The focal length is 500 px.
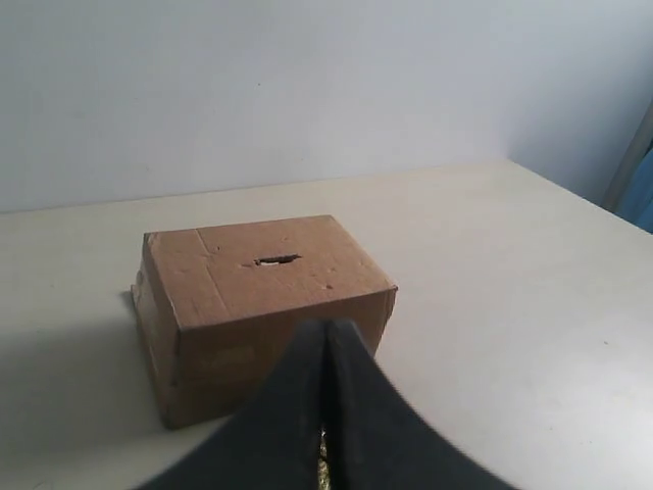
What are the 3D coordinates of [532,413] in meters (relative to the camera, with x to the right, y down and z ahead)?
(0.196, 0.181, 0.479)

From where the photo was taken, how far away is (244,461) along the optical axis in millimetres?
64

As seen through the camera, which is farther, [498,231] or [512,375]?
[498,231]

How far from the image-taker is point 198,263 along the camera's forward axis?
16.62 inches

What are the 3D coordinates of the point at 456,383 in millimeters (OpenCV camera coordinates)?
(130, 158, 497)

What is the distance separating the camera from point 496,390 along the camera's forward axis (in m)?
0.50

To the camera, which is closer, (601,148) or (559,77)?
(559,77)

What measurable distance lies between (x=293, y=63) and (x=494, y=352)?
0.47 m

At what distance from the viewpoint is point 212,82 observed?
2.210 feet

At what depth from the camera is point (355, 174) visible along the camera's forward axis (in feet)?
2.92

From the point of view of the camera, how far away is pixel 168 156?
699mm

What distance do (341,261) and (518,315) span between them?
0.904 ft

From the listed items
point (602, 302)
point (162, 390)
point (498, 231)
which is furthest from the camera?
point (498, 231)

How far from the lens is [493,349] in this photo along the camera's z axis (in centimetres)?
54.9

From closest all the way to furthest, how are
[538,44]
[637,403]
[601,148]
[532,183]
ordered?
[637,403] → [538,44] → [532,183] → [601,148]

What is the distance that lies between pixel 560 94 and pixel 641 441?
77.3 centimetres

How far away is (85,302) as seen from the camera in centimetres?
51.1

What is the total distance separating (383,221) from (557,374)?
12.71 inches

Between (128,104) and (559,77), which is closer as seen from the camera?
(128,104)

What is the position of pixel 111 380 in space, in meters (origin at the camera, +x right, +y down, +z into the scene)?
(-0.182, 0.135, 0.434)

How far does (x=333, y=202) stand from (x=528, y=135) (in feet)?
1.74

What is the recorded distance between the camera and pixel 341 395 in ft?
0.28

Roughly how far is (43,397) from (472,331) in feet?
1.40
